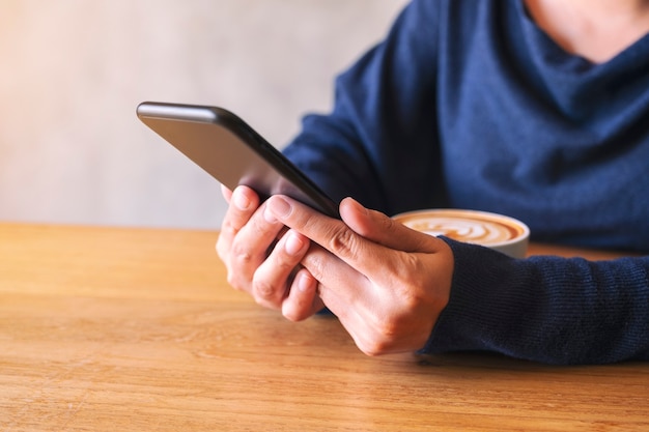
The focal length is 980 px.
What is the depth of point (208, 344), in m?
0.654
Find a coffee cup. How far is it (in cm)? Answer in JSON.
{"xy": [472, 228], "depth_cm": 72.9}
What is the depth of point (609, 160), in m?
0.866
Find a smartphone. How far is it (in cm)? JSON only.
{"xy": [231, 151], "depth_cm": 55.4}
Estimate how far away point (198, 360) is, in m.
0.631
